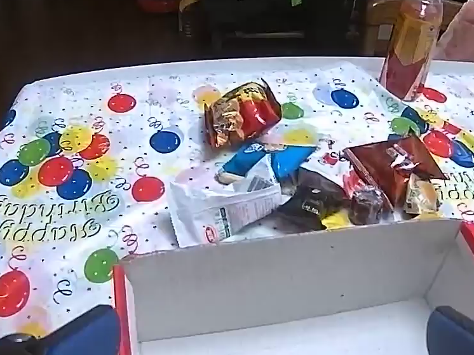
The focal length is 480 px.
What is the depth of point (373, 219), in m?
0.505
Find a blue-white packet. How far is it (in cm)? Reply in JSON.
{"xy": [263, 169], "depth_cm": 49.8}
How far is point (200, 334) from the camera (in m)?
0.392
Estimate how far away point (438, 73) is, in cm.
79.5
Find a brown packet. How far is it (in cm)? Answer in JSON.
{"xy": [391, 161], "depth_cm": 52.0}
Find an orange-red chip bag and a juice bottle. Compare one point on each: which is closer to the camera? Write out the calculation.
Orange-red chip bag: at (241, 113), depth ≈ 55.5 cm
Juice bottle: at (410, 42), depth ≈ 64.6 cm
Comparison: 55.5 < 64.6
Closer: orange-red chip bag
